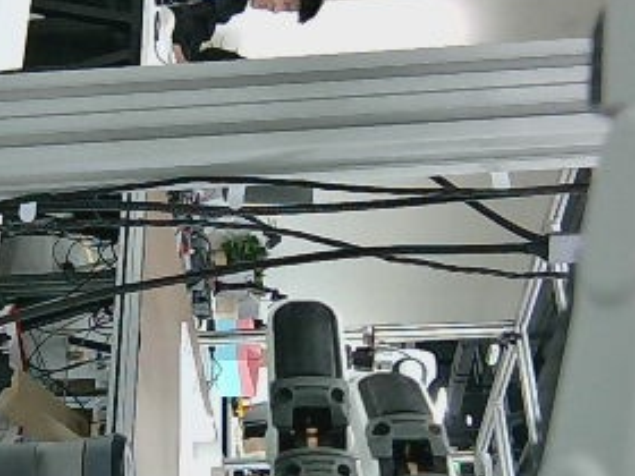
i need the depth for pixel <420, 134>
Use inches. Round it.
20 inches
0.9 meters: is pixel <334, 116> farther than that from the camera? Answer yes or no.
no
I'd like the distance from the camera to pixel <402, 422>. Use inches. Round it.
9 inches
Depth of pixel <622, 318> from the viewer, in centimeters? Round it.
7 centimeters
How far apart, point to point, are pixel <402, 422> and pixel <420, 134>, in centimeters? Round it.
29 centimeters
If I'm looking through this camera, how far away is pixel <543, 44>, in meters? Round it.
0.54 meters
